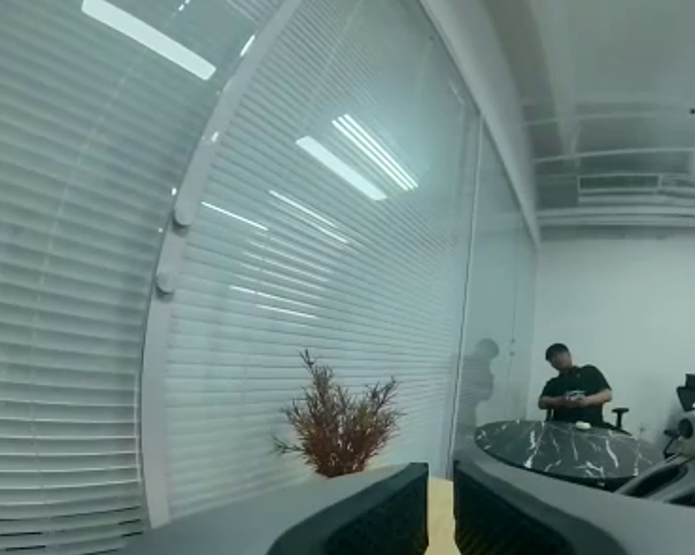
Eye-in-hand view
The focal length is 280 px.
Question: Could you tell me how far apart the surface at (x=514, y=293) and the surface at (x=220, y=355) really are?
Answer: Measured point to point, the surface at (x=514, y=293) and the surface at (x=220, y=355) are 213.3 cm apart.

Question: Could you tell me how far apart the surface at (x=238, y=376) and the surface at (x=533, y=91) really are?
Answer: Measured point to point, the surface at (x=238, y=376) and the surface at (x=533, y=91) are 316.3 cm apart.

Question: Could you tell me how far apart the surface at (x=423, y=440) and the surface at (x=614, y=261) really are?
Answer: Measured point to point, the surface at (x=423, y=440) and the surface at (x=614, y=261) are 326.0 cm apart.

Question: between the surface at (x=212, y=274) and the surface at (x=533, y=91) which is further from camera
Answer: Between the surface at (x=212, y=274) and the surface at (x=533, y=91), the greater distance from the camera belongs to the surface at (x=533, y=91).

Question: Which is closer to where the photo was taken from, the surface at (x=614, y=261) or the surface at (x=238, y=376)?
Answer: Looking at the surface at (x=614, y=261) and the surface at (x=238, y=376), what sits nearer the lens is the surface at (x=238, y=376).

